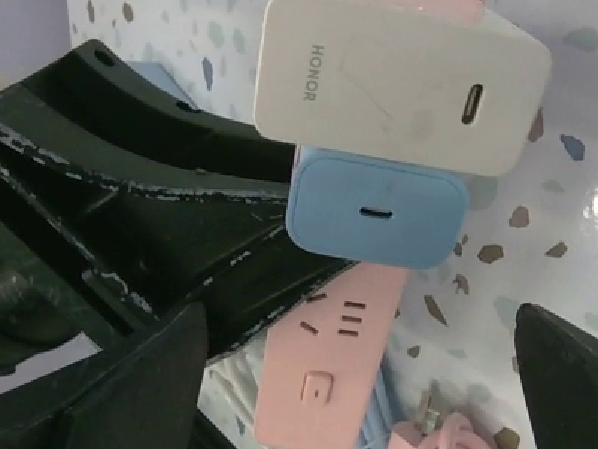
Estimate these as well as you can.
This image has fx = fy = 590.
Quick check: how far is the surface at x=440, y=375 from the surface at x=121, y=203 in centimeters? -> 18.5 cm
how far apart the blue plug @ x=376, y=202 and the strip @ x=331, y=352
Use centimeters. -> 9.1 cm
Let me know the depth of the blue plug @ x=376, y=202. Use centimeters. -> 13.6 cm
What's the depth to the white plug @ x=391, y=67 in centimeters? -> 11.3 cm
distance camera the surface at x=471, y=315
Use centimeters. -> 26.5 cm
